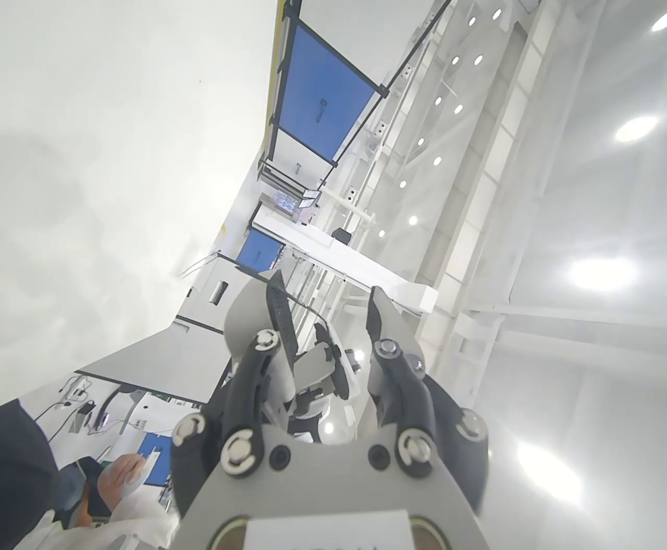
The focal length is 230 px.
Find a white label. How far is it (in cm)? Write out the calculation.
Pixel: (369, 529)
Opposite edges: (246, 530), (410, 530)
Apparent size = 410 − 246 = 164 px
Physical size ≈ 3.3 cm
Distance = focal length × physical size / apparent size = 230 × 3.3 / 164 = 4.6 cm
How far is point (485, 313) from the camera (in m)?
3.120
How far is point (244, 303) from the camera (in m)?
0.108
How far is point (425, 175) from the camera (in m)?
4.408
